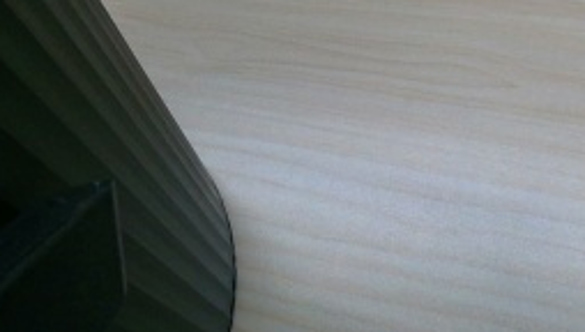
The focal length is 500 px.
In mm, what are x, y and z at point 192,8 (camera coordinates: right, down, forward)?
(-55, -87, 279)

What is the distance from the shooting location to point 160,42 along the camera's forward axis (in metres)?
0.270

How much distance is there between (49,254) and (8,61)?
34 millimetres

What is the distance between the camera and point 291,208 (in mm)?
199

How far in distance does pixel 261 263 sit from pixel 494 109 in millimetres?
112

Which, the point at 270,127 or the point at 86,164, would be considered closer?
the point at 86,164

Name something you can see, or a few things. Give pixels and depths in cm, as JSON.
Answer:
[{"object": "bin", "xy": [65, 107], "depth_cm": 9.2}]

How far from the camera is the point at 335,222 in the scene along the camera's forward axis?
0.630 feet

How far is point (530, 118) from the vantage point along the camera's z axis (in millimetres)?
194

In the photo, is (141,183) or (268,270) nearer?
(141,183)

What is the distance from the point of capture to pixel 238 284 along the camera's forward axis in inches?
7.43

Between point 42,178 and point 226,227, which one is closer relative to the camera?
point 42,178

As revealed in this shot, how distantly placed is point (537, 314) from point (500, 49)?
0.115 m

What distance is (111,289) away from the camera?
0.270 feet

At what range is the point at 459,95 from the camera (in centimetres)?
20.8

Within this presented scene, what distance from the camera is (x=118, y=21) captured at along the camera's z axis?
0.945 ft

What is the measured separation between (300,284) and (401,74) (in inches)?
4.04

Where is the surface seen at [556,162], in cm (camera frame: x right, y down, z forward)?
(9.9, -0.1, 18.2)
